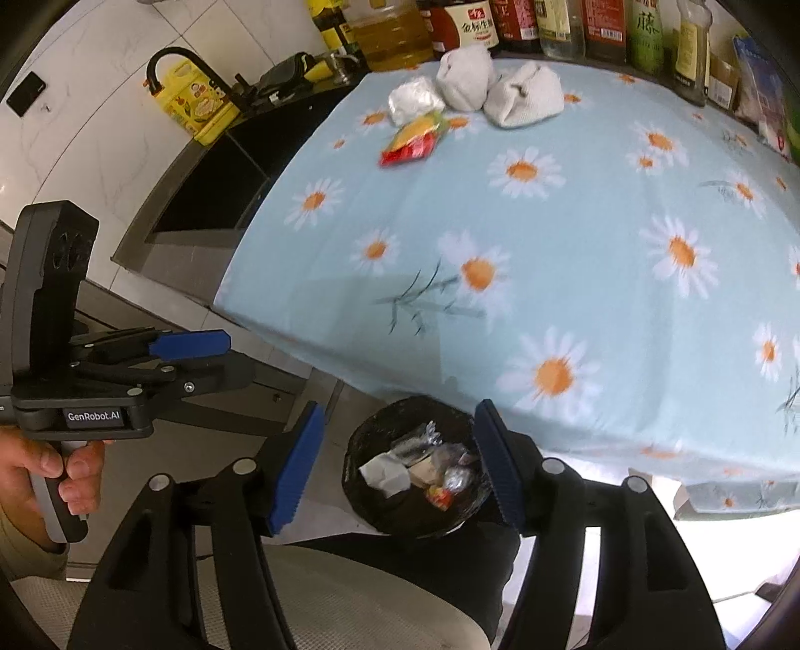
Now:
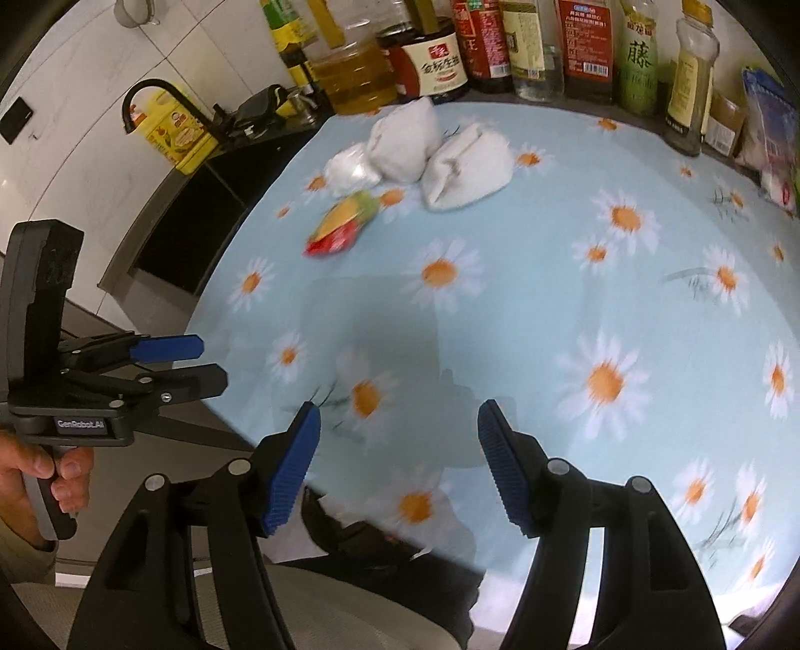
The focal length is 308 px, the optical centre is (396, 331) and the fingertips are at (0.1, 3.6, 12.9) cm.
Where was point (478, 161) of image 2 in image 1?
[541, 87]
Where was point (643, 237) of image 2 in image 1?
[676, 155]
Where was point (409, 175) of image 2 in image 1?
[472, 104]
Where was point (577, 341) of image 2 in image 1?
[651, 219]
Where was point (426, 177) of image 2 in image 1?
[491, 103]
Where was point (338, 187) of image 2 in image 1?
[403, 114]
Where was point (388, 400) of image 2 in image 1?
[503, 271]
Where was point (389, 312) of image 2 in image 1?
[483, 201]
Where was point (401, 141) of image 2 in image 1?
[469, 70]
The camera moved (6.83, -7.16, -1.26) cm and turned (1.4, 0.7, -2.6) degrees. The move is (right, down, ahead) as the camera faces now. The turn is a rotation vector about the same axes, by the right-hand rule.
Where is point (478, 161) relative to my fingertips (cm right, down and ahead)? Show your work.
Match in image 1: (541, 87)
Lens distortion: too large to triangulate
Depth by eye ~ 19.1 cm
Right of the camera ~ 5.9 cm
Down from the camera ~ -12.2 cm
From the fingertips = (right, down, depth) - fingertips = (5.9, -12.2, 19.1) - (0.1, 3.6, 12.9) = (5.8, -15.8, 6.2) cm
Would the fingertips close on that exact spot? no
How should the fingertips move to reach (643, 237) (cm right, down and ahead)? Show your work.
Match in image 1: (676, 155)
Lens distortion: too large to triangulate
Depth by eye ~ 17.0 cm
Right of the camera ~ 18.9 cm
Down from the camera ~ -7.2 cm
From the fingertips = (right, down, depth) - fingertips = (18.9, -7.2, 17.0) - (0.1, 3.6, 12.9) = (18.8, -10.8, 4.1) cm
Would the fingertips close on that exact spot? no
